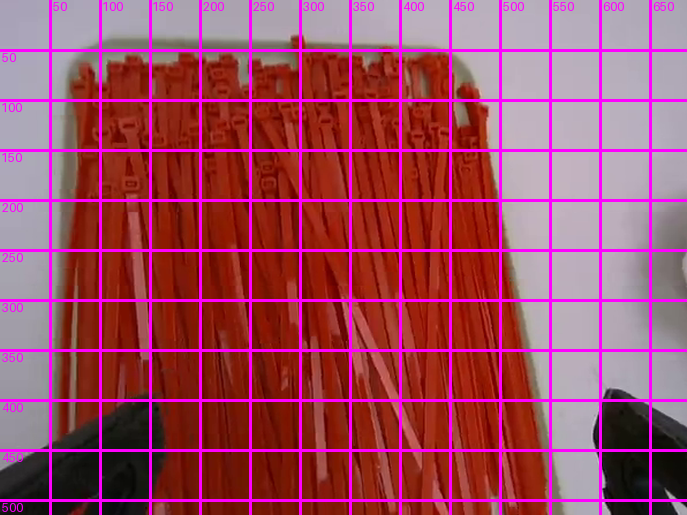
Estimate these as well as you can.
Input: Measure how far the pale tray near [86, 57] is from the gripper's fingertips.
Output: Estimated at 29.7 cm.
